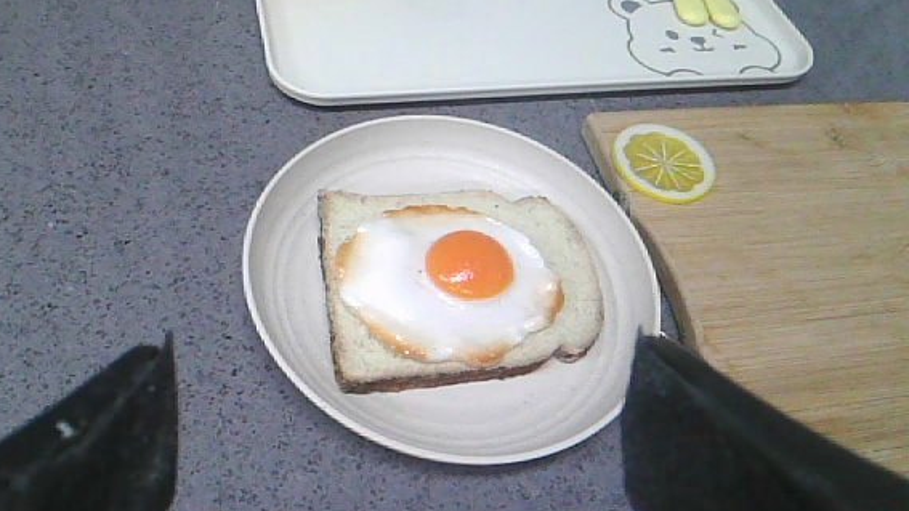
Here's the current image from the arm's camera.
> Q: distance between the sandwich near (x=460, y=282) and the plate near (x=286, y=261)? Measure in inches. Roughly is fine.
3 in.
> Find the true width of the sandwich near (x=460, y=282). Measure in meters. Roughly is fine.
0.13 m.
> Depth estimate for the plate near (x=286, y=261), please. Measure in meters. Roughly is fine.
0.38 m.
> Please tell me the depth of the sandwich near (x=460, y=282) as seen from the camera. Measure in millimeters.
365 mm.
